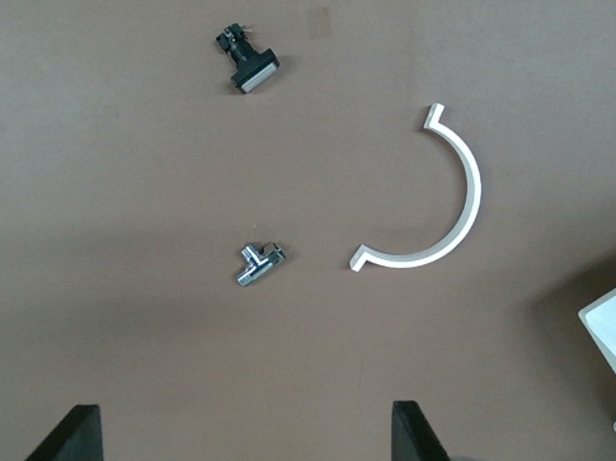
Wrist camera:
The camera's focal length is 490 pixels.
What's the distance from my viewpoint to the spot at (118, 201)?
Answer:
54.0 cm.
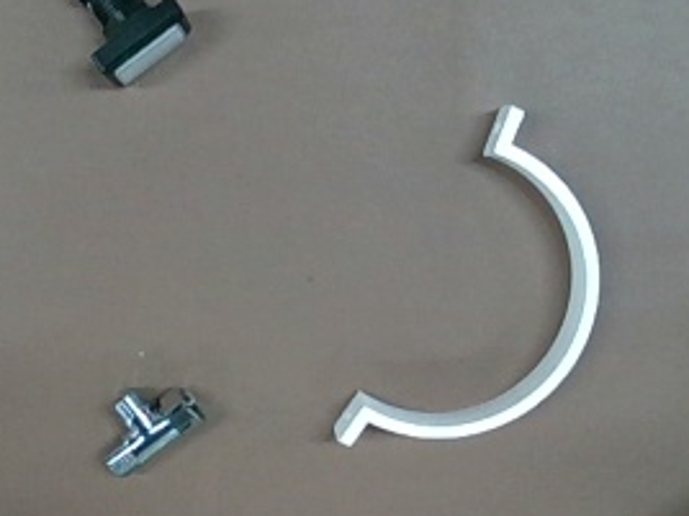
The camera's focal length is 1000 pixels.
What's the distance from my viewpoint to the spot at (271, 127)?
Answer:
53.5 cm.
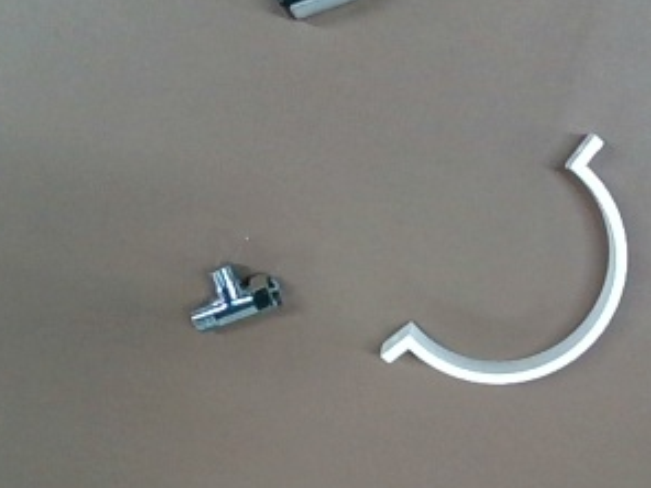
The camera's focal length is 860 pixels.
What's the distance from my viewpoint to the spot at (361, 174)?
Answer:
55.3 cm.
